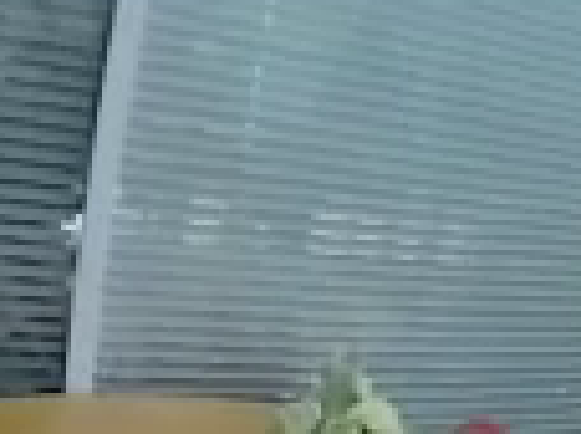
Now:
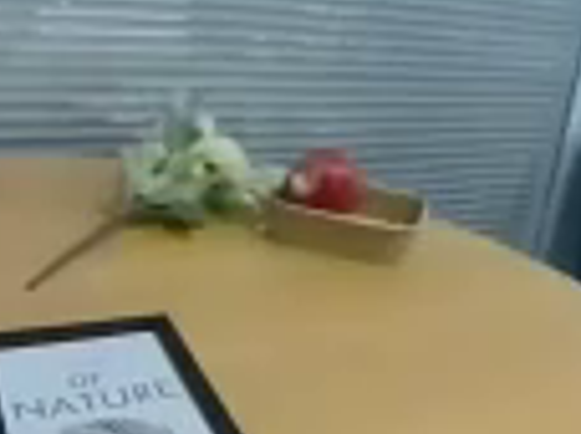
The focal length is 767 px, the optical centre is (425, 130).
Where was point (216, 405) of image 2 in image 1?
out of view
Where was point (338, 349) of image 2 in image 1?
out of view
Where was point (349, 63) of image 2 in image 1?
[500, 296]
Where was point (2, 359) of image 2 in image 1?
out of view
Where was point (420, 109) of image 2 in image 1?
[569, 342]
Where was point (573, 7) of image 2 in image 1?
out of view
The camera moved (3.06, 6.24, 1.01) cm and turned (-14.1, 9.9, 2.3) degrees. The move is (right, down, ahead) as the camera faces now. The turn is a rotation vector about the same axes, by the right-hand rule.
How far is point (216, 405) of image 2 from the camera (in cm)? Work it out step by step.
Match in image 1: out of view, so can't triangulate
Estimated depth ≈ 48.6 cm
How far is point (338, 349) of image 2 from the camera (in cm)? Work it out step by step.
Match in image 1: out of view, so can't triangulate
Estimated depth ≈ 59.9 cm
